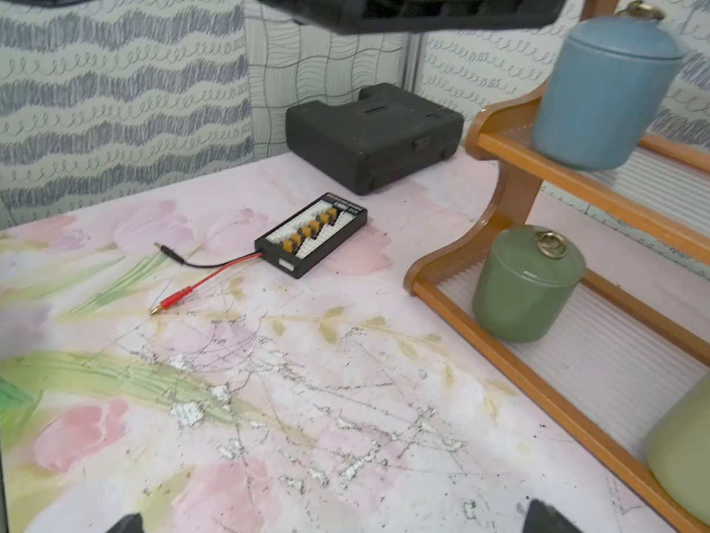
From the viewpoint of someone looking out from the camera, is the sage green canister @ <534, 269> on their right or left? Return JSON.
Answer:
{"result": "right"}
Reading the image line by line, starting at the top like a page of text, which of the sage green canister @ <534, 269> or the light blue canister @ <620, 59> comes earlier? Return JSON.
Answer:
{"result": "the light blue canister"}
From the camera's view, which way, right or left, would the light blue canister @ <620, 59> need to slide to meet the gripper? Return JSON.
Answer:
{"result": "left"}
